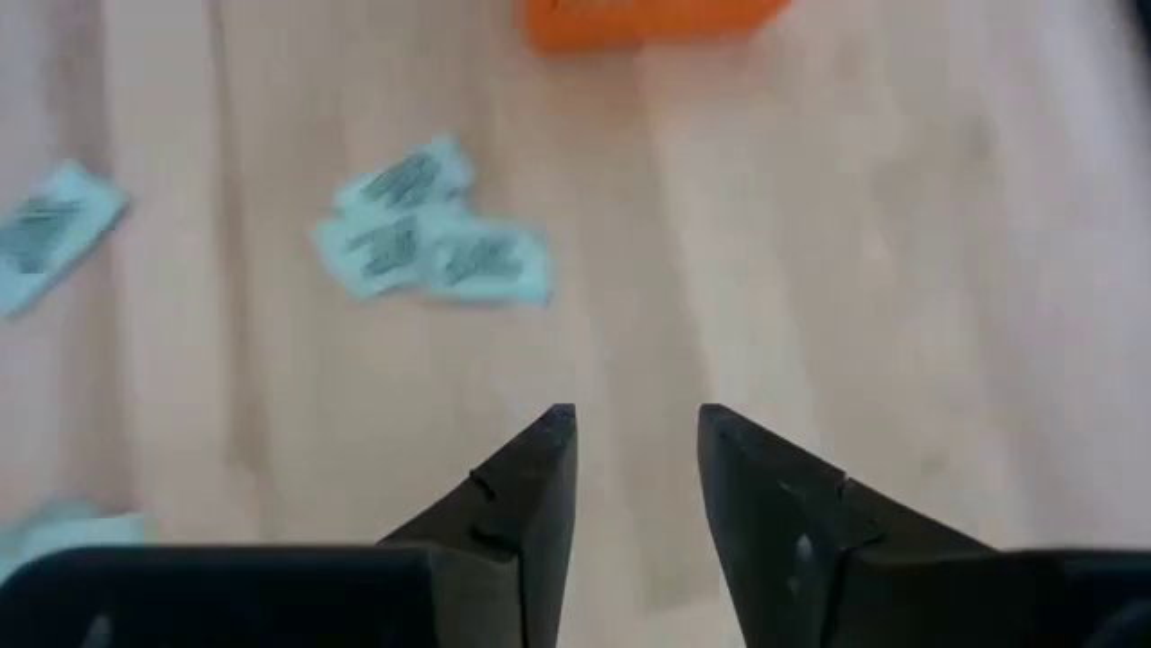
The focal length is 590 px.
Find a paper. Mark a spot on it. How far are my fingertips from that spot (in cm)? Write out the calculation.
Where the fingertips would meet: pixel (636, 426), depth ~ 10.9 cm
Paper: pixel (58, 224), depth ~ 22.7 cm
Ahead = object depth - fingertip depth = 22.7 - 10.9 = 11.8 cm
Right of the fingertips ~ -21.6 cm
Down from the fingertips ~ -5.9 cm
Straight-line distance = sqrt(ahead**2 + right**2 + down**2) = sqrt(11.8**2 + (-21.6)**2 + (-5.9)**2) = 25.3 cm
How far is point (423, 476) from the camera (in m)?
0.24
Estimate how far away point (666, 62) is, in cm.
28.6
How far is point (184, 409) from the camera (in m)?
0.23
